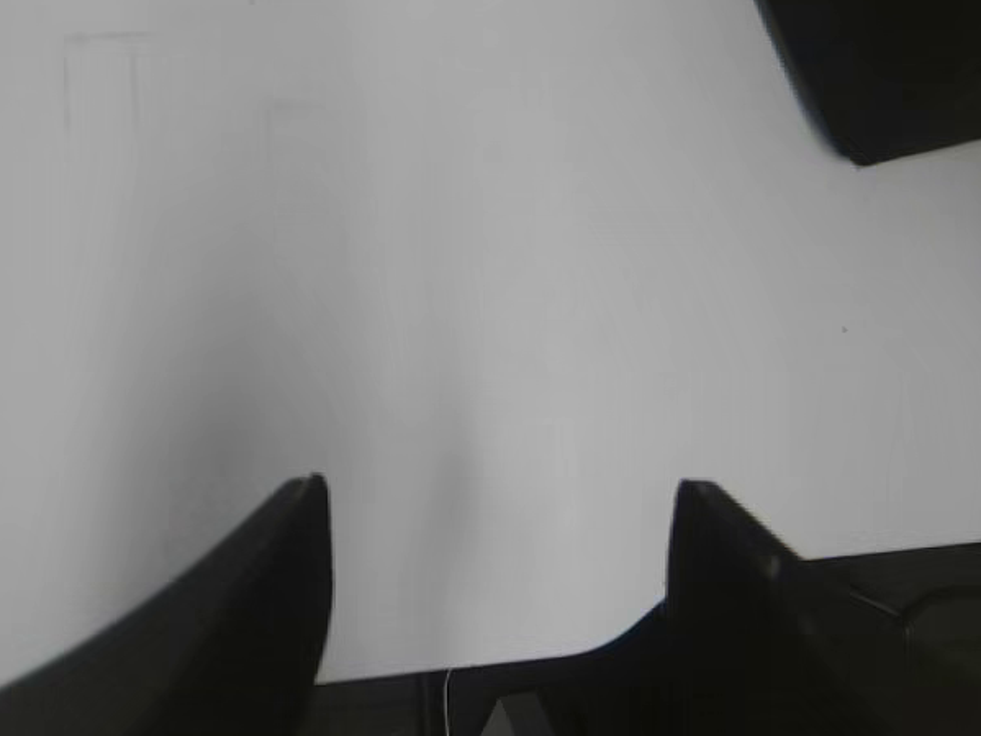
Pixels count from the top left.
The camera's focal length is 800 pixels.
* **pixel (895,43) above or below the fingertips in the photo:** above
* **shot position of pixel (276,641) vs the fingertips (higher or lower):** lower
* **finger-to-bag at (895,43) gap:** 24.0 centimeters
